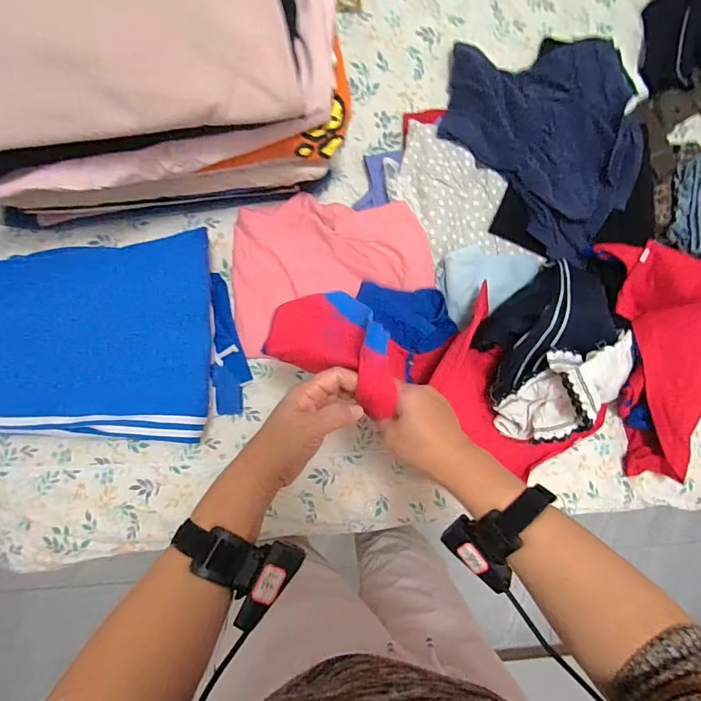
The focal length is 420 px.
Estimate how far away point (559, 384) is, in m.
0.60
